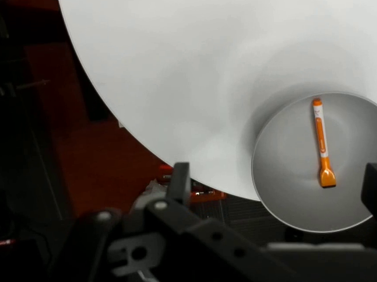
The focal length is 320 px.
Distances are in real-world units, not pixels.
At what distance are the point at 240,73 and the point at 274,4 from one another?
8.7 centimetres

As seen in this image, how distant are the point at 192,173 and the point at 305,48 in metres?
0.213

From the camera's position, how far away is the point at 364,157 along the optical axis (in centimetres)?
38.1

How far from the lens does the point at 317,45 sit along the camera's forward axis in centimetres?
37.4

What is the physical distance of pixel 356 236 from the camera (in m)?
1.396

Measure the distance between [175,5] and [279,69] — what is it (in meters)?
0.145

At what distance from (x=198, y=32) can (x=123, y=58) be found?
9.5 centimetres

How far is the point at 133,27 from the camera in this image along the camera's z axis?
38.5 cm

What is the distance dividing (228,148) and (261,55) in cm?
12.4

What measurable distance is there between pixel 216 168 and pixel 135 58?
0.173 m

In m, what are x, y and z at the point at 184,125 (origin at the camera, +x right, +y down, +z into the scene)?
(-0.004, -0.020, 0.413)

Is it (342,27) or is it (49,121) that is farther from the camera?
(49,121)

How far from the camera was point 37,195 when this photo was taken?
131.8 cm

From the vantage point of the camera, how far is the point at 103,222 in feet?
0.349

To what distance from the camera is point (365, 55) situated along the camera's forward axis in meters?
0.373

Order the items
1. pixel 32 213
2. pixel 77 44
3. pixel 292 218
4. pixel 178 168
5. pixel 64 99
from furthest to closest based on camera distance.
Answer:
pixel 32 213
pixel 64 99
pixel 77 44
pixel 292 218
pixel 178 168

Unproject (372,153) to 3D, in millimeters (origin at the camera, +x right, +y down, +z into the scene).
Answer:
(222, 15, 371)

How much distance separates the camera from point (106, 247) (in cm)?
9.6

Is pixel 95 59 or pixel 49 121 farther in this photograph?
pixel 49 121

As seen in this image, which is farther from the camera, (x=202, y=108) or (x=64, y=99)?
(x=64, y=99)

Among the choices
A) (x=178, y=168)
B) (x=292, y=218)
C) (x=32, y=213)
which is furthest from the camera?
(x=32, y=213)

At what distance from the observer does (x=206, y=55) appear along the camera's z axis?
0.387m

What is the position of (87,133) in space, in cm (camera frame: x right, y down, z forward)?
(-37.1, -2.8, 123.2)
